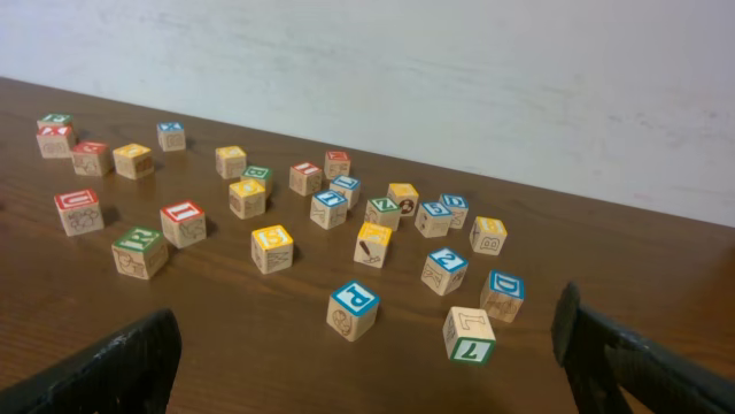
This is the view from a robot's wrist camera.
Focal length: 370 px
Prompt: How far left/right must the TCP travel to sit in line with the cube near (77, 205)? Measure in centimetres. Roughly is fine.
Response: Left 26 centimeters.

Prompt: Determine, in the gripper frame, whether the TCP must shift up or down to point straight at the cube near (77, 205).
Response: Down.

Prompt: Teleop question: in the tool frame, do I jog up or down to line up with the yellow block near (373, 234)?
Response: Down.

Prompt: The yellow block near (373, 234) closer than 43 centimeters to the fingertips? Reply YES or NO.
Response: YES.

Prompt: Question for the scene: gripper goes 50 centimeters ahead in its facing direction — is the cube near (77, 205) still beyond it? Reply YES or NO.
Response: NO.

